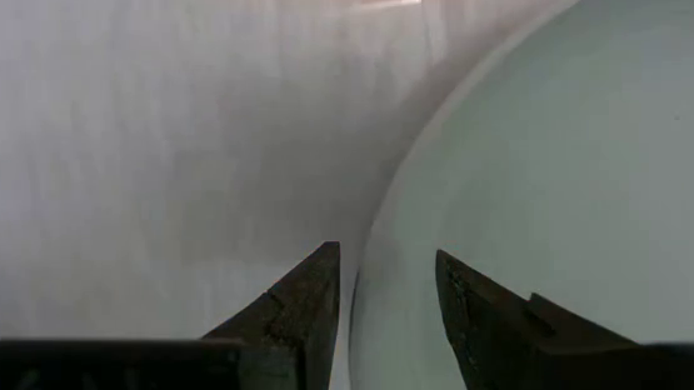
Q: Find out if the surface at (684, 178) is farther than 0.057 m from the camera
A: Yes.
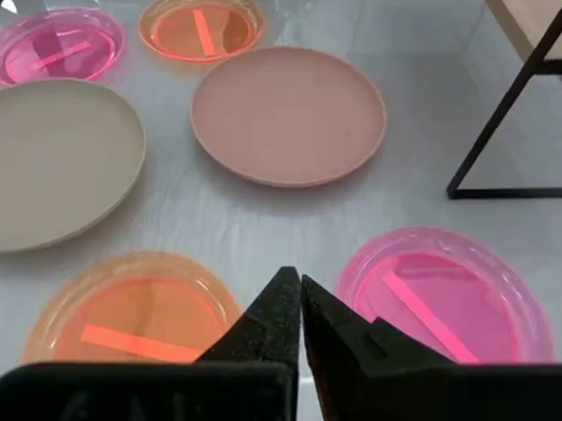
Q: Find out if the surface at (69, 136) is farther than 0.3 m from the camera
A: Yes.
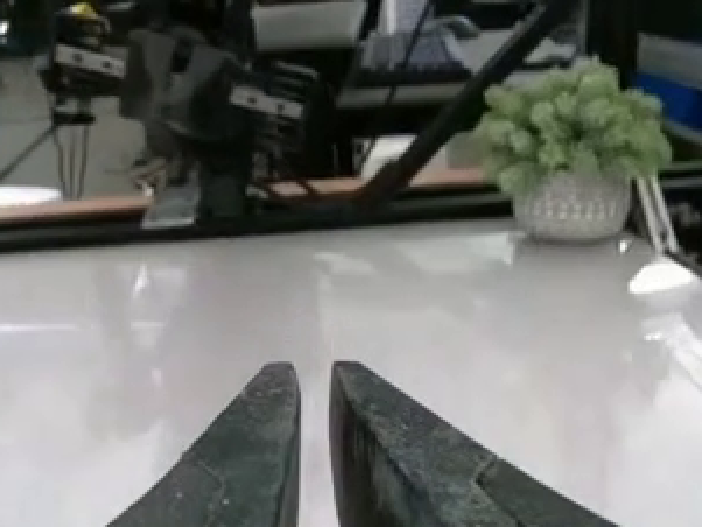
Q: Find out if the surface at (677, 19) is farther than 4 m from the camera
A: No.
